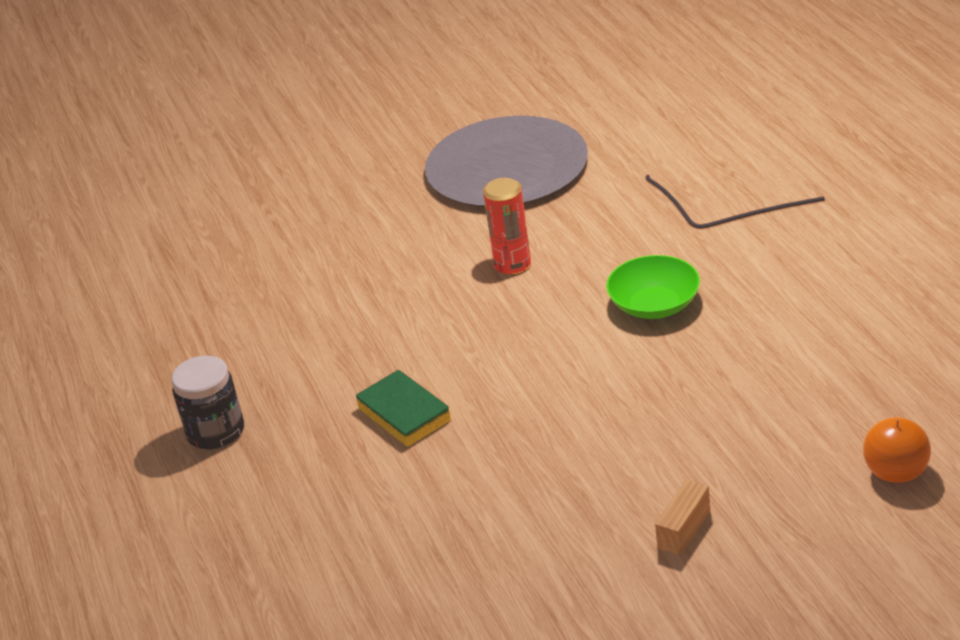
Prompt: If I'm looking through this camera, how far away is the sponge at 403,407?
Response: approximately 2.20 meters

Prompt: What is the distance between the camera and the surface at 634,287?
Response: approximately 2.37 meters

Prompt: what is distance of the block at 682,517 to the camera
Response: approximately 1.96 meters

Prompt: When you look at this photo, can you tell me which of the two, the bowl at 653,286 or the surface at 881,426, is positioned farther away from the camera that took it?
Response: the bowl at 653,286

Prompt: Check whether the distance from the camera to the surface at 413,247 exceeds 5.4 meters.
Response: nope

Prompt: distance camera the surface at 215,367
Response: approximately 2.19 meters

